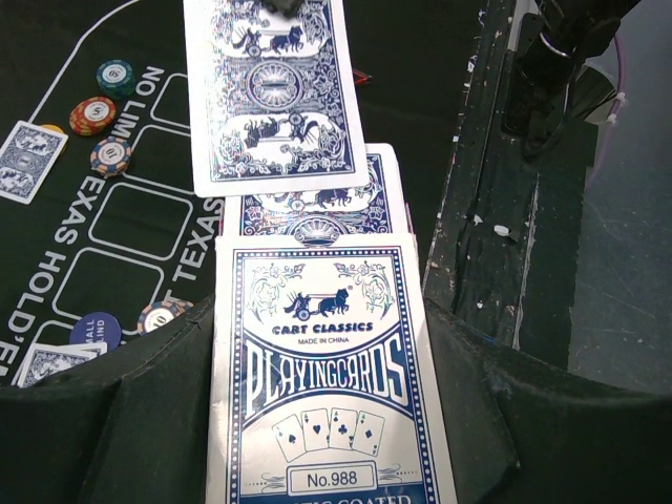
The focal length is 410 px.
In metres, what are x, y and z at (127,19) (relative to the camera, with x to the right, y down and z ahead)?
(-0.258, -0.304, 0.523)

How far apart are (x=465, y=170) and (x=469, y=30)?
8.57 inches

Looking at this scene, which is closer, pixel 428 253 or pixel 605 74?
pixel 428 253

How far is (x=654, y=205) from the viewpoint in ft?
1.551

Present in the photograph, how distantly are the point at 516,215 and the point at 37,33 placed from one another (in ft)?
2.043

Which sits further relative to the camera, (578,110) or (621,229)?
(578,110)

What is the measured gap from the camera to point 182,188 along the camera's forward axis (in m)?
0.447

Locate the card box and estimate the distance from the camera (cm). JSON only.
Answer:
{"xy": [326, 399], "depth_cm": 11.5}

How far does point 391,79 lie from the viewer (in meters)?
0.512

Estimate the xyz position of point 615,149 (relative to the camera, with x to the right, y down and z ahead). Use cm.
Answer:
(35.1, -12.9, 49.6)

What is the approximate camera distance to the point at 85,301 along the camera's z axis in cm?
40.2

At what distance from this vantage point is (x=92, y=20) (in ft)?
1.704

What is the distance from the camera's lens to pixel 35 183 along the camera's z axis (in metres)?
0.439

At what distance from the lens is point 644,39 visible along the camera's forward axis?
0.560 meters

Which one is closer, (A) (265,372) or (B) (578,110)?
(A) (265,372)

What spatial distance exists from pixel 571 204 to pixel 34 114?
62.6cm

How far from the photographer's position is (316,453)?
0.110m

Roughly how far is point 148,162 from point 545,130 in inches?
18.38
